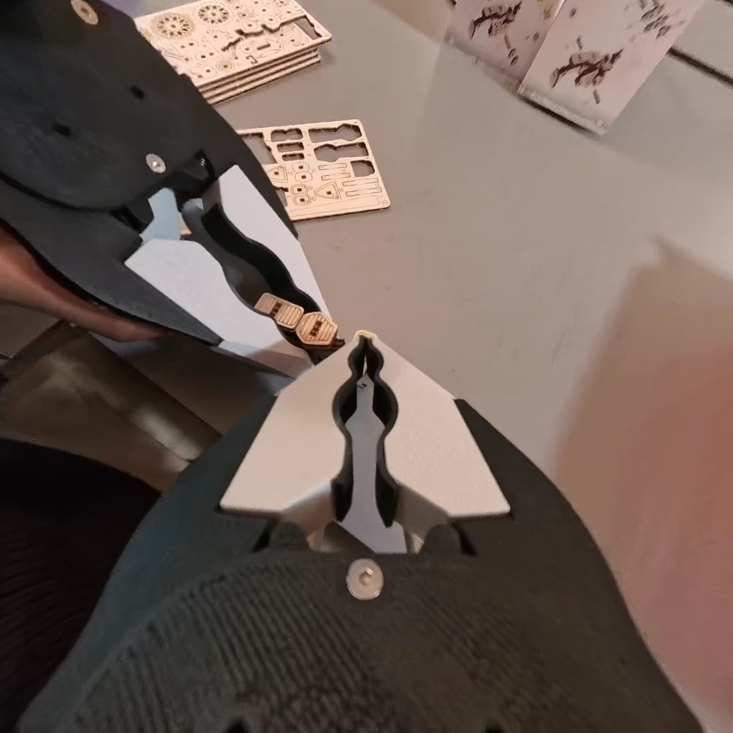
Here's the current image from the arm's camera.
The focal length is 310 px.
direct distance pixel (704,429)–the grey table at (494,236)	190 mm
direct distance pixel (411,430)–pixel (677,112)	461 mm
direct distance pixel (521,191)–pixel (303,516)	291 mm
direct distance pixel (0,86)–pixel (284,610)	141 mm
